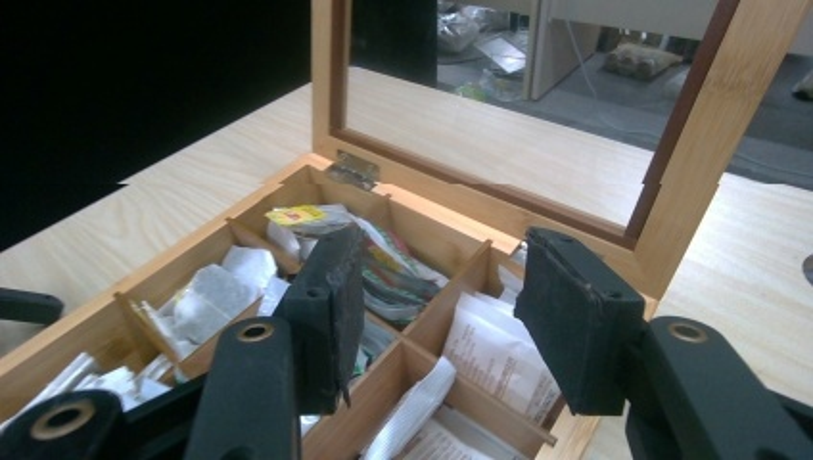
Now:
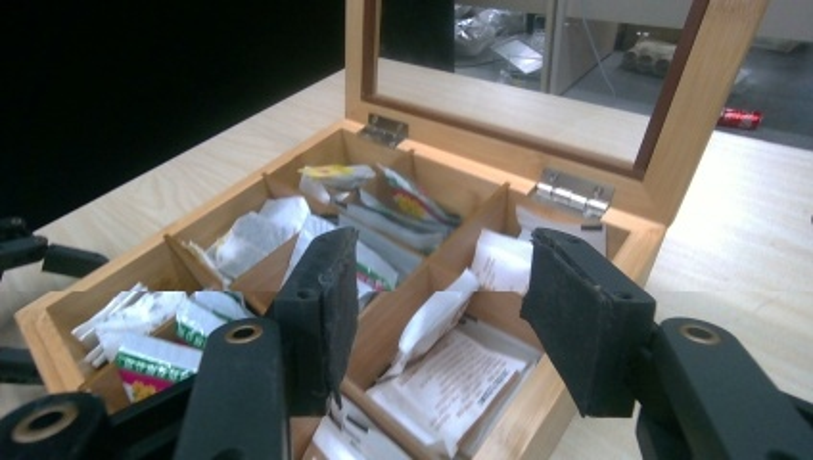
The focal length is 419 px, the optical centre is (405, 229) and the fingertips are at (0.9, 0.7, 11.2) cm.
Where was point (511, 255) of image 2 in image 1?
[491, 325]
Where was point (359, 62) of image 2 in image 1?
[327, 81]
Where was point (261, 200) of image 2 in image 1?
[225, 247]
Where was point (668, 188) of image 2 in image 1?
[661, 261]
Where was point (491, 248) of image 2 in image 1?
[471, 314]
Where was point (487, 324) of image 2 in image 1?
[463, 414]
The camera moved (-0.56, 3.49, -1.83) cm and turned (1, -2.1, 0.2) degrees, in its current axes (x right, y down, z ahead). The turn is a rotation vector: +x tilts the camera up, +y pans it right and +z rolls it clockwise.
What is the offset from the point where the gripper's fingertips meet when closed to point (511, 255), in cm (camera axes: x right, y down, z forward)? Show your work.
Same point in image 1: (491, 325)
Lens distortion: small
Corrected for the turn = (491, 325) rotated by (-1, 2.1, -0.2) degrees = (508, 333)
Disparity in y = 333 - 255 = 78 px
Pixels from centre = 333 - 229 = 104 px
Depth = (focal length * move down - pixels from centre * move ahead) / disparity = (419 * 3.49 - 104 * (-1.83)) / 78 = (1462.31 - (-190.32)) / 78 = 1652.63 / 78 = 21.2 cm
Right of the camera = (x - centre x) * depth / focal length = (511 - 405) * 21.2 / 419 = 5.4 cm
Down from the camera = (y - centre y) * depth / focal length = (255 - 229) * 21.2 / 419 = 1.3 cm
Offset = (right, down, depth) - fingertips = (5.4, 1.3, 21.2) - (0.9, 0.7, 11.2) = (4.5, 0.6, 10.0) cm
Between the fingers? no
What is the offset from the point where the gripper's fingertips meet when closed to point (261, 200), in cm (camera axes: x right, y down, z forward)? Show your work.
Same point in image 1: (225, 247)
Lens distortion: small
Corrected for the turn = (225, 247) rotated by (-1, 2.1, -0.2) degrees = (243, 255)
Disparity in y = 255 - 200 = 55 px
Pixels from centre = 255 - 229 = 26 px
Depth = (focal length * move down - pixels from centre * move ahead) / disparity = (419 * 3.49 - 26 * (-1.83)) / 55 = (1462.31 - (-47.58)) / 55 = 1509.89 / 55 = 27.5 cm
Right of the camera = (x - centre x) * depth / focal length = (261 - 405) * 27.5 / 419 = -9.5 cm
Down from the camera = (y - centre y) * depth / focal length = (200 - 229) * 27.5 / 419 = -1.9 cm
Offset = (right, down, depth) - fingertips = (-9.5, -1.9, 27.5) - (0.9, 0.7, 11.2) = (-10.4, -2.6, 16.3) cm
Between the fingers? no
